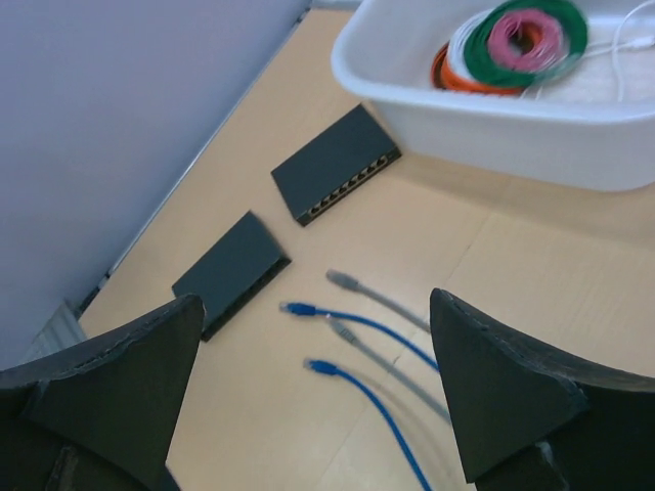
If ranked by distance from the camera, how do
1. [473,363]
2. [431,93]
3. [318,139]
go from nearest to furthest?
[473,363], [431,93], [318,139]

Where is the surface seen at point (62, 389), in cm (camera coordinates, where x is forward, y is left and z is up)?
(7.2, 4.8, -2.5)

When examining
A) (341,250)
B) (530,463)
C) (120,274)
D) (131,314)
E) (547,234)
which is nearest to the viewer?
(530,463)

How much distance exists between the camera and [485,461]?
0.098m

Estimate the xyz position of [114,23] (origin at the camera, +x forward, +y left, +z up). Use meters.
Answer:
(0.599, 0.323, 0.338)

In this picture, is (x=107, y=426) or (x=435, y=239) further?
(x=435, y=239)

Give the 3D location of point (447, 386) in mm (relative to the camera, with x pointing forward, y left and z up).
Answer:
(129, -38, -44)

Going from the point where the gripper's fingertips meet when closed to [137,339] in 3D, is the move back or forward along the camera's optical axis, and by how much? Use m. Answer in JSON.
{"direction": "back", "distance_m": 0.050}

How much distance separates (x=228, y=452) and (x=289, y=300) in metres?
0.180

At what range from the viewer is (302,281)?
49.6 cm

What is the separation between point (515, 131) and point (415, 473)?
0.303 metres

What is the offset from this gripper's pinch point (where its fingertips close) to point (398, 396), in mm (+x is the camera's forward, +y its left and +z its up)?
(236, -71, -122)

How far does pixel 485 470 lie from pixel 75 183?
73.8 cm

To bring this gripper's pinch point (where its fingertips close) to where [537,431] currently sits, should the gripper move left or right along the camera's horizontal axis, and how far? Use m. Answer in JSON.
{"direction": "right", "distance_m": 0.043}

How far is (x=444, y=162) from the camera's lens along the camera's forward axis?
474 mm

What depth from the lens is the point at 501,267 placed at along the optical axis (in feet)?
1.289

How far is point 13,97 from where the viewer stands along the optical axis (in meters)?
0.560

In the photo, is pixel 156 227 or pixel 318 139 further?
pixel 156 227

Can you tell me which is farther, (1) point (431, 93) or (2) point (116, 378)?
(1) point (431, 93)

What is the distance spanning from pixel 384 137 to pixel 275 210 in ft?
0.593

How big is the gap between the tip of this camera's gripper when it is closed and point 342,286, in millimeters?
319

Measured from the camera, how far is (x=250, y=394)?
0.460m

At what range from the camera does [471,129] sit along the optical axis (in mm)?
365

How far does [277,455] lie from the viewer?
0.414 m

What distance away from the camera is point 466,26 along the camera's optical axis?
1.670 ft

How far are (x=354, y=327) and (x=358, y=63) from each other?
11.17 inches

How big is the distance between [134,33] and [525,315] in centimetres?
67.4
